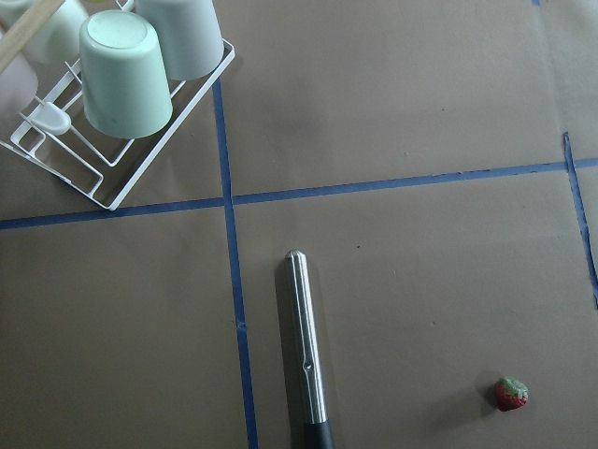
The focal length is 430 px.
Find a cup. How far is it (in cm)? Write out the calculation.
Location: (127, 105)
Edge pixels: (82, 78), (163, 69)
Size in the image = sqrt((163 - 82)^2 + (78 - 69)^2) = 81 px
Physical size ≈ 6.4 cm
Distance from the camera = focal length * physical size / size in the image = 430 * 6.4 / 81 = 34.0 cm
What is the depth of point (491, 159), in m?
0.502
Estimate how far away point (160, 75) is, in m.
0.361
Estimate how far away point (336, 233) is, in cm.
47.7
